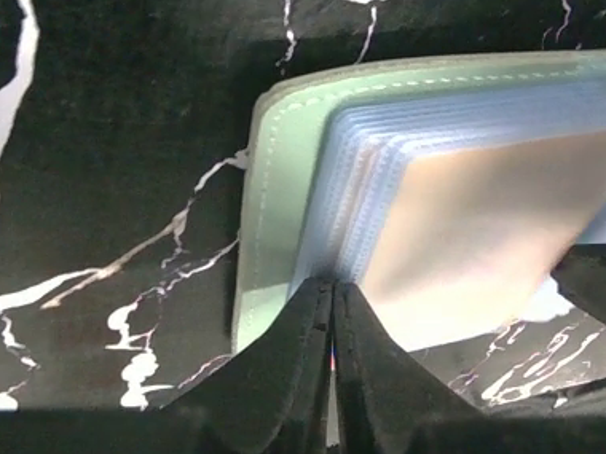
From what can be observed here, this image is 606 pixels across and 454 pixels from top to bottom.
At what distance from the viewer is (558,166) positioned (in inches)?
5.39

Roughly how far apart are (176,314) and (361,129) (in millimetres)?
69

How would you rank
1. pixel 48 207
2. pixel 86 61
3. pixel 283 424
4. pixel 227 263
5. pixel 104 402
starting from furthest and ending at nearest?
pixel 104 402
pixel 227 263
pixel 48 207
pixel 86 61
pixel 283 424

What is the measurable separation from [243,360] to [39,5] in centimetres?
5.4

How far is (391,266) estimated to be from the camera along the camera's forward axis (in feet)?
0.488

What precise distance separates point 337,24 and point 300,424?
0.198ft

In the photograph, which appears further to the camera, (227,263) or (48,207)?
(227,263)

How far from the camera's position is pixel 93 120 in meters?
0.106

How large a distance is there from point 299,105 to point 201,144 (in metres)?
0.018

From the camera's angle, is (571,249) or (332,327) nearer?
(332,327)

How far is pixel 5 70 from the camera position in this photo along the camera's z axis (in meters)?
0.095

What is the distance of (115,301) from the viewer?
0.147m

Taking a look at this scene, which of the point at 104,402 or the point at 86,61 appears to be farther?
the point at 104,402

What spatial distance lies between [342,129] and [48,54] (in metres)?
0.047

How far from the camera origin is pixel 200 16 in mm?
97

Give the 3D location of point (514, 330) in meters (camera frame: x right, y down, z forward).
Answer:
(0.076, 0.037, 0.245)

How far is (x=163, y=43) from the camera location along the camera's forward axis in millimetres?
99

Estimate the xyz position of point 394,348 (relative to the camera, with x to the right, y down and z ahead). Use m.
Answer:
(0.014, 0.018, 0.101)

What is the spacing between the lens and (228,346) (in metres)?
0.181

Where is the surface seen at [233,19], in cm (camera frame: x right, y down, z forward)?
(-1.0, -3.0, 10.0)

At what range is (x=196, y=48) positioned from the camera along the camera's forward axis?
10.2 cm

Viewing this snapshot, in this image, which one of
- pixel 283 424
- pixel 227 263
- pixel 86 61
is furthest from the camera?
pixel 227 263
